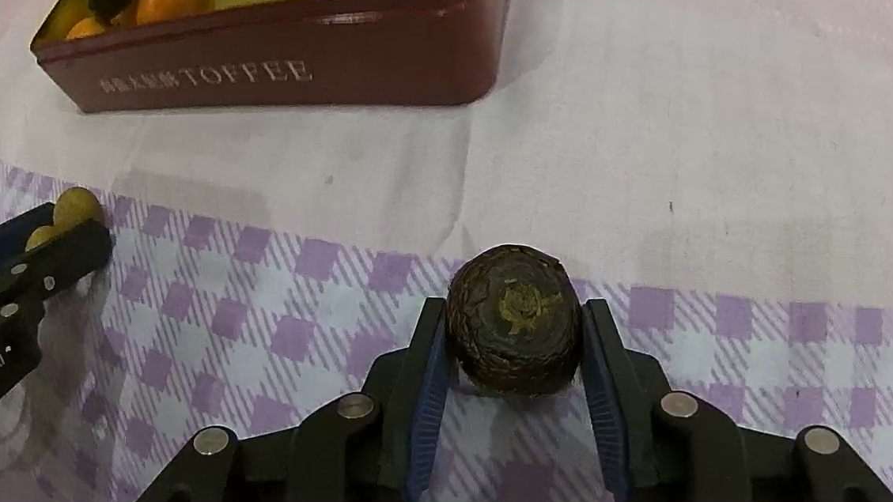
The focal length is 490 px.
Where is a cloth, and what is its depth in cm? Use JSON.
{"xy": [804, 128], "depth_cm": 15.7}
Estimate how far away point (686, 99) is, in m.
0.164
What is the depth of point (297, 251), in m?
0.144
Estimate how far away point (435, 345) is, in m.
0.101
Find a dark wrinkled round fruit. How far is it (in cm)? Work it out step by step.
Pixel: (515, 338)
Endpoints: (513, 245), (513, 393)
Apparent span = 393 − 245 = 148 px
Real span ≈ 3.5 cm
Distance = focal length × real span / apparent span = 490 × 3.5 / 148 = 11.6 cm
